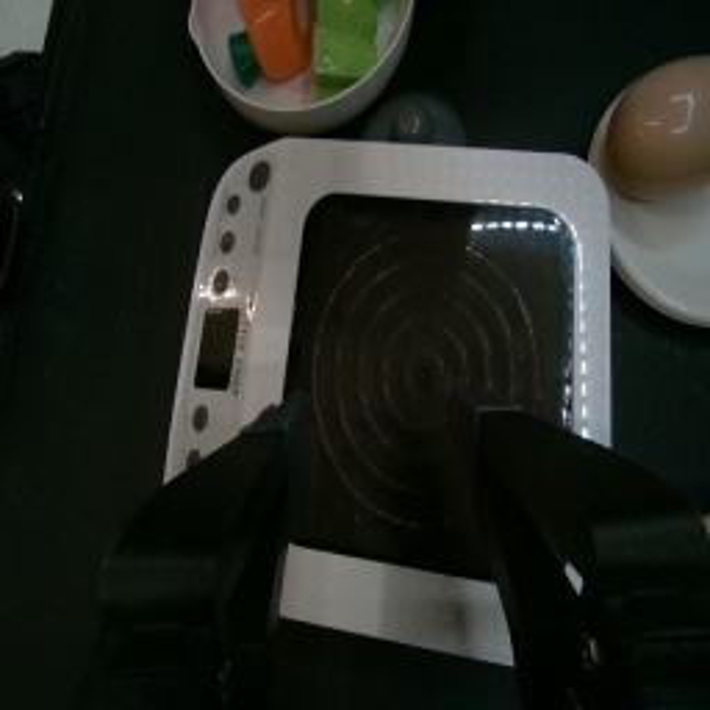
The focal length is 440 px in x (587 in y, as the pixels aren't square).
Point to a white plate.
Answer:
[669,264]

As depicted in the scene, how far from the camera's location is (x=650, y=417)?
22.5cm

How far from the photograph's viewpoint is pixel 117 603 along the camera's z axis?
0.059m

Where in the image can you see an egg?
(661, 126)

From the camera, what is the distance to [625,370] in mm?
229

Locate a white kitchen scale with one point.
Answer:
(420, 306)

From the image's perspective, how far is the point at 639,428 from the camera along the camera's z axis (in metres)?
0.225

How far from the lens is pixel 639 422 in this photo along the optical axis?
22.5 centimetres

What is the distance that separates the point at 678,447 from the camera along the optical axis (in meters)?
0.223

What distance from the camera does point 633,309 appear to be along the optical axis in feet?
0.766

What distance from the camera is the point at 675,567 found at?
58mm
